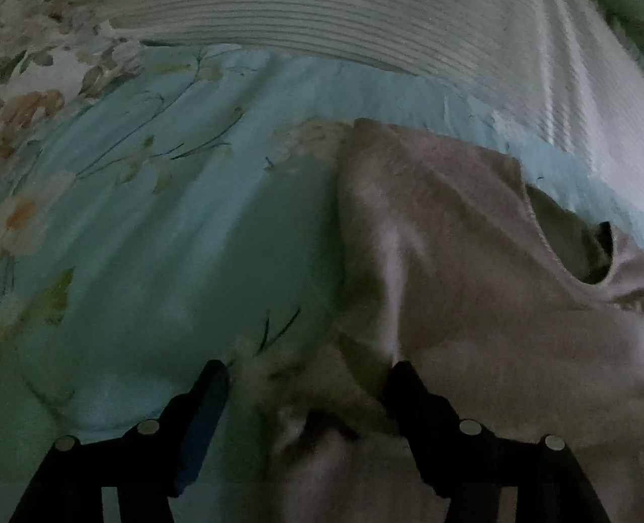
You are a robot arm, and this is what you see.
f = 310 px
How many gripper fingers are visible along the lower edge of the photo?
Two gripper fingers are visible.
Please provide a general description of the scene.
A plain garment lies on a floral fabric surface, with a pale ribbed fabric behind it. Dark parts of a gripper extend into view from the bottom edge. The lighting is rather dim.
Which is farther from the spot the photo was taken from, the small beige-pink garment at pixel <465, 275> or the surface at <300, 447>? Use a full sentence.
Out of the small beige-pink garment at pixel <465, 275> and the surface at <300, 447>, the one further from the camera is the small beige-pink garment at pixel <465, 275>.
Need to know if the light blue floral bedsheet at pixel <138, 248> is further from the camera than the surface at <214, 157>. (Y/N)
N
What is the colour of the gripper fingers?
The gripper fingers are black.
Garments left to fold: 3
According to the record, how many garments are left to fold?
3 garments
